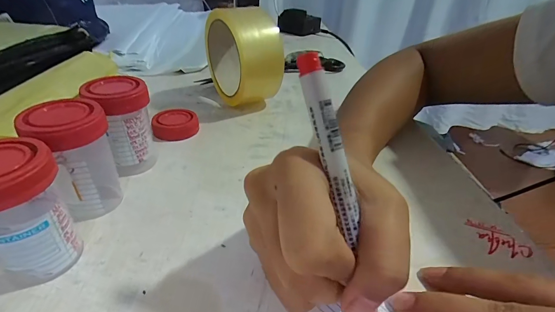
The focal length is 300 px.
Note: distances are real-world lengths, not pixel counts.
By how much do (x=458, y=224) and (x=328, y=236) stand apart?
156 mm

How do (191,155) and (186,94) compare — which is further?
(186,94)

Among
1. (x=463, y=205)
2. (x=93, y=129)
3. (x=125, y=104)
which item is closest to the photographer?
(x=93, y=129)

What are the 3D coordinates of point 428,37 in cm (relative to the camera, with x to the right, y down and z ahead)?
(51.9, -40.8, 104.0)

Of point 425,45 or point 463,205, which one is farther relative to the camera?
point 425,45

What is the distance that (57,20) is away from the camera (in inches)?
16.22

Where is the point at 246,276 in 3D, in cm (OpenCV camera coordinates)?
(-1.7, 6.7, 16.3)

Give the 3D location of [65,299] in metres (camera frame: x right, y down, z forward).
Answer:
(-0.107, 0.073, 0.147)

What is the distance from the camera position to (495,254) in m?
0.186

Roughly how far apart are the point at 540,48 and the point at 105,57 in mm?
429

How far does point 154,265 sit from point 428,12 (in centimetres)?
111.9

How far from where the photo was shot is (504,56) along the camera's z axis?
0.255 metres

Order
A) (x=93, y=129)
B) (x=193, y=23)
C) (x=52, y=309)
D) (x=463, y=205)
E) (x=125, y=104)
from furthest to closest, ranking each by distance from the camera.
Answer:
(x=193, y=23) → (x=463, y=205) → (x=125, y=104) → (x=93, y=129) → (x=52, y=309)

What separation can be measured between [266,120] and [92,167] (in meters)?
0.181

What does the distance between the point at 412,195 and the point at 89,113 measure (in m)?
0.227

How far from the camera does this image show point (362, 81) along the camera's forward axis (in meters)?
0.309

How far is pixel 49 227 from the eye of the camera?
0.144 m

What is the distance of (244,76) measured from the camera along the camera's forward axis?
303 mm

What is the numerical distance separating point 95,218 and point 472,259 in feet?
0.792

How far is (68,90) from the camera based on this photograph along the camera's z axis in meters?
0.291

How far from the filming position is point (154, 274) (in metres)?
0.162

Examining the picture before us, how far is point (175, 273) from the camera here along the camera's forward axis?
0.536ft

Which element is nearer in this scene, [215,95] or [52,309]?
[52,309]
